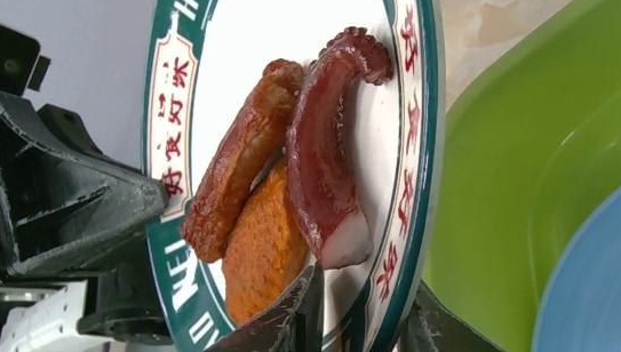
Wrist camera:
please estimate depth for the point at (x=233, y=253)
171 millimeters

Distance from camera to the point at (x=444, y=10): does it exceed 790 millimeters? (Y/N)
N

Tell me the distance from the viewpoint to the point at (x=589, y=250).
207 millimeters

Can you tell if the point at (x=339, y=249) is more than 60 millimeters away from the camera? (Y/N)
Y

Where along the depth axis is the point at (x=100, y=74), counting from the camera?
641 millimeters

Distance, the point at (x=33, y=327) to the point at (x=600, y=134)?
505 millimeters

is the camera less than 330 millimeters away from the point at (x=600, y=134)
(Y/N)
Y

What is the true 3D distance from the point at (x=339, y=249) to the point at (x=233, y=253)?
58 millimeters

